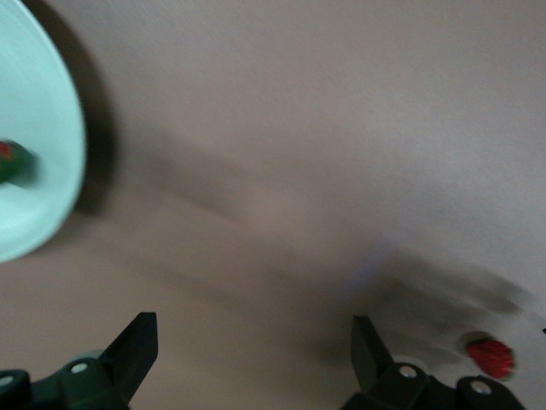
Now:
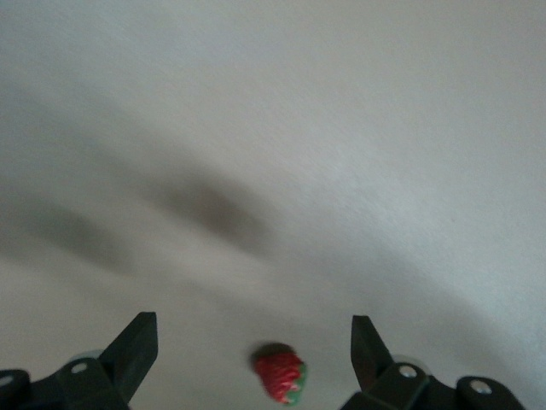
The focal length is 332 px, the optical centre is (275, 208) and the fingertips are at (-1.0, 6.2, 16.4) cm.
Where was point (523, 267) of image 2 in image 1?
out of view
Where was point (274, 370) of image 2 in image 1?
[491, 358]
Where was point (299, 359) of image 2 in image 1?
[510, 349]
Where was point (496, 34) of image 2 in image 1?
out of view
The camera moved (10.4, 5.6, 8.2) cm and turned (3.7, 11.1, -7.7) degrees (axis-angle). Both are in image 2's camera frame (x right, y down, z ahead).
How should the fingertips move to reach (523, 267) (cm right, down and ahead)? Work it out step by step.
Same point in image 1: out of view, so can't triangulate
Estimated depth ~ 25.1 cm
Right of the camera ~ 19.0 cm
Down from the camera ~ 4.5 cm
From the fingertips = (right, down, depth) - fingertips = (19.0, 4.5, 25.1) - (-1.0, 6.2, 16.4) = (20.0, -1.7, 8.7) cm
Between the fingers? no
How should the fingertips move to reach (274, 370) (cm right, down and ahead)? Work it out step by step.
Same point in image 1: (491, 358)
Lens distortion: small
Corrected for the turn = (491, 358) rotated by (-3.7, -11.1, 7.7) degrees = (393, 391)
Shift in x = 393 - 274 = 119 px
Pixels from centre = 393 - 275 = 118 px
Depth = (focal length * move right - pixels from centre * move ahead) / shift = (332 * 10.4 - 118 * 8.2) / 119 = (3452.8 - 967.6) / 119 = 2485.2 / 119 = 20.9 cm
Right of the camera = (x - centre x) * depth / focal length = (274 - 275) * 20.9 / 332 = -0.1 cm
Down from the camera = (y - centre y) * depth / focal length = (370 - 208) * 20.9 / 332 = 10.2 cm
From the fingertips = (right, down, depth) - fingertips = (-0.1, 10.2, 20.9) - (-1.0, 6.2, 16.4) = (0.9, 4.0, 4.5) cm
Between the fingers? no
